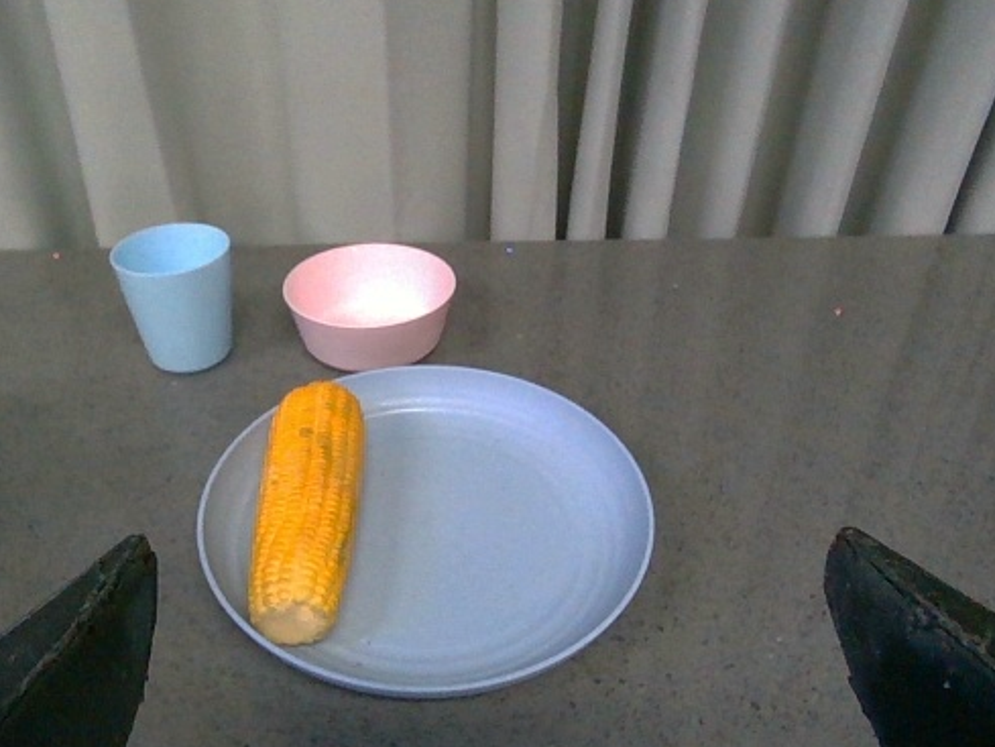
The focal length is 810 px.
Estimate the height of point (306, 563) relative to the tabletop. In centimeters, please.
4.3 cm

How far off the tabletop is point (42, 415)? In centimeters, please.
0.0 cm

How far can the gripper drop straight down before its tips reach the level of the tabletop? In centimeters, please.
23.1 cm

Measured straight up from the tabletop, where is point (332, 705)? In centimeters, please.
0.0 cm

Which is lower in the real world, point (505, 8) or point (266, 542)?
Point (266, 542)

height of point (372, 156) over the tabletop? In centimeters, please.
8.3 cm

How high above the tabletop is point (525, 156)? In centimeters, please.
8.2 cm

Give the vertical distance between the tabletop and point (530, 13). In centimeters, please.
19.4 cm

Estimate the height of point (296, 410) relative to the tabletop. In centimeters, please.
4.8 cm

